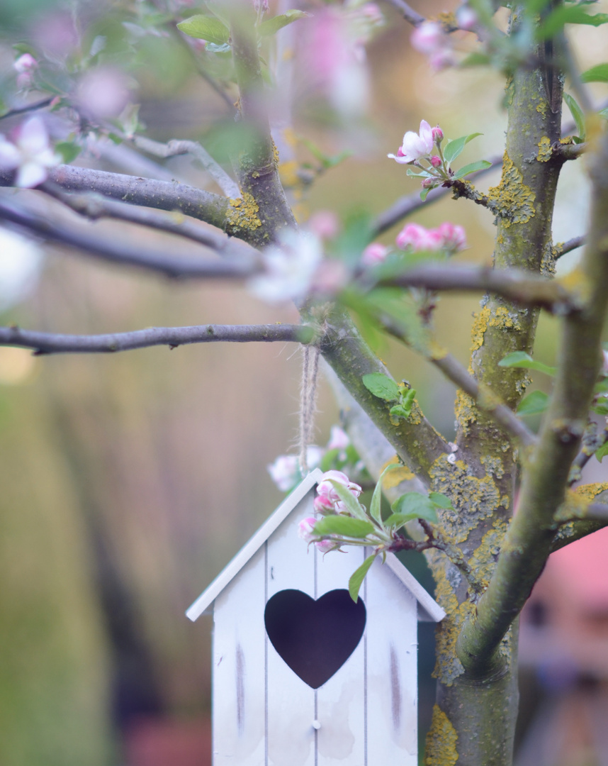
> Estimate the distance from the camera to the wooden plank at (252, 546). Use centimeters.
40.5
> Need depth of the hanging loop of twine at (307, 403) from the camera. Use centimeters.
41.6
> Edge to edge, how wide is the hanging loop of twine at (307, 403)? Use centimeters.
0.9
